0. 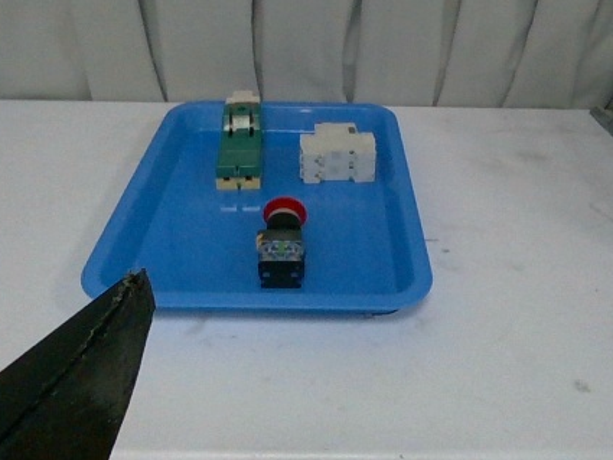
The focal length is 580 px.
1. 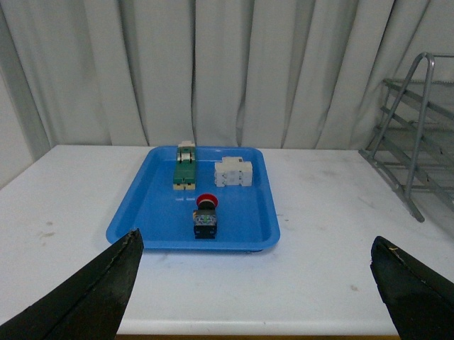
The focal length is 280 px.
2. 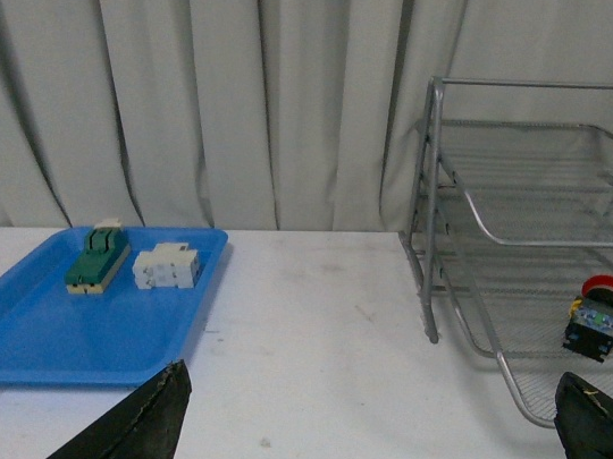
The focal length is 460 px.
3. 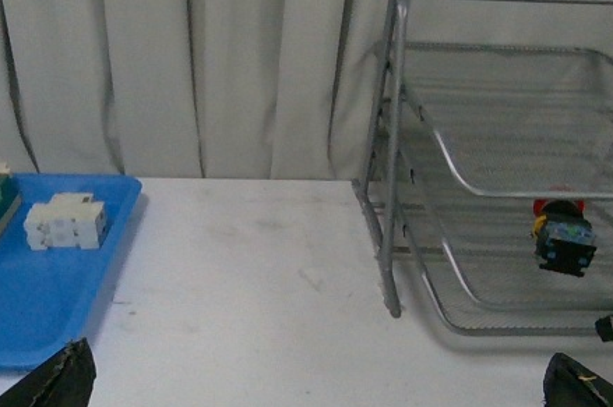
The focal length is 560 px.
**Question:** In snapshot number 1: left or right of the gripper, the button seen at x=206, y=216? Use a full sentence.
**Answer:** To center on the button seen at x=206, y=216, the arm must translate left.

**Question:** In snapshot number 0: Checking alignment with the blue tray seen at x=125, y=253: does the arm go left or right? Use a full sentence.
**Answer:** To line up with the blue tray seen at x=125, y=253, the gripper must shift left.

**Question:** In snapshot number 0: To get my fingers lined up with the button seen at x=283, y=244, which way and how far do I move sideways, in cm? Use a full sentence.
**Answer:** Taken left-right from the claw, the button seen at x=283, y=244 is located 4.0 cm left.

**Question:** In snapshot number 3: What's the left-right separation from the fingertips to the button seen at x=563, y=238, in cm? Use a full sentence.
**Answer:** To line the gripper up with the button seen at x=563, y=238, it needs to move 23.2 cm right.

